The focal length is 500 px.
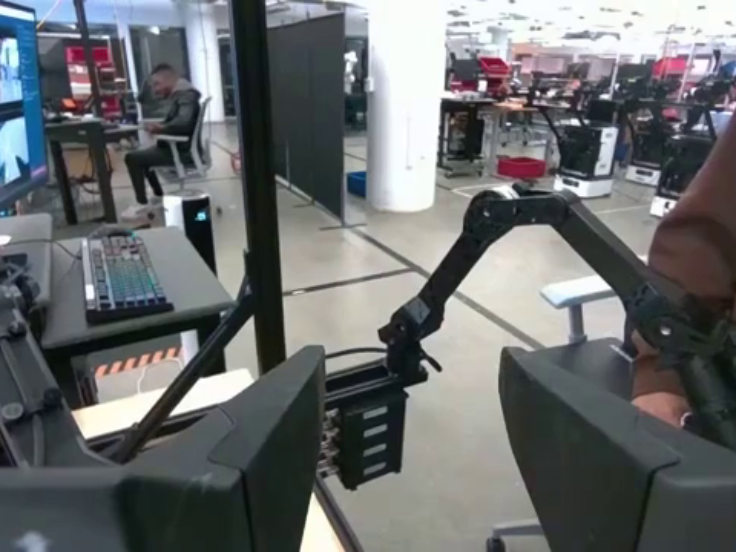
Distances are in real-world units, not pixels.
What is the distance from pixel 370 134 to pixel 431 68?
76.5cm

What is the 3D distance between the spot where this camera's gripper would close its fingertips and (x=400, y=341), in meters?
0.759

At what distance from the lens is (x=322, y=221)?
173.94 inches

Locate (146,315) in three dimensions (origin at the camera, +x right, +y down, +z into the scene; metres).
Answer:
(-0.429, 0.076, 0.957)

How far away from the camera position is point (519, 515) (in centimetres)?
162.5

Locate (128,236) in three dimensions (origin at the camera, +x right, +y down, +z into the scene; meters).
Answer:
(-0.634, -0.103, 1.309)

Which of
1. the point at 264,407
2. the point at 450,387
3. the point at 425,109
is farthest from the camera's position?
the point at 425,109

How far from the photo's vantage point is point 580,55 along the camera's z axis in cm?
528.0

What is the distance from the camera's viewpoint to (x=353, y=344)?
2.585 metres

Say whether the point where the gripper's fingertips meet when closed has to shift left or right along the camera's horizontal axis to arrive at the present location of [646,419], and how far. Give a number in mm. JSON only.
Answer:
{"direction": "right", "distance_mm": 29}

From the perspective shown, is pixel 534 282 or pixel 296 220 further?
pixel 296 220

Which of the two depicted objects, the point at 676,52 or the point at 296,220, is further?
the point at 676,52

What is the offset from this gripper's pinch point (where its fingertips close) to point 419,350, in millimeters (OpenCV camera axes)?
(80, 112, 769)

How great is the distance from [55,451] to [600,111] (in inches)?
226.53

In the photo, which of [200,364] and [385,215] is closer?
[200,364]

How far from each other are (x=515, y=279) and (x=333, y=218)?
178.6 centimetres

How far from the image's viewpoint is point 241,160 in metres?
0.620

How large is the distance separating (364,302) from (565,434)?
9.627ft

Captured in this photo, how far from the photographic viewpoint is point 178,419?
2.498ft

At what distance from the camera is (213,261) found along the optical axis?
1718 mm

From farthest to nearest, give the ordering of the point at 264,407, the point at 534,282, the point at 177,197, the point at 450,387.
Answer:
1. the point at 534,282
2. the point at 450,387
3. the point at 177,197
4. the point at 264,407

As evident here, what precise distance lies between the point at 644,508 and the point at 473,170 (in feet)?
19.690

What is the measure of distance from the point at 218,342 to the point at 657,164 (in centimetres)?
564.7

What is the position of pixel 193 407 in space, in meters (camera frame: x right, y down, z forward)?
(-0.281, 0.211, 0.796)

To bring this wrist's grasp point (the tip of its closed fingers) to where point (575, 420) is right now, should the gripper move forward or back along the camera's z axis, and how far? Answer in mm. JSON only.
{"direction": "back", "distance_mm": 36}

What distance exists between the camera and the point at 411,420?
2063 mm

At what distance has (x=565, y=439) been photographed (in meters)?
0.077
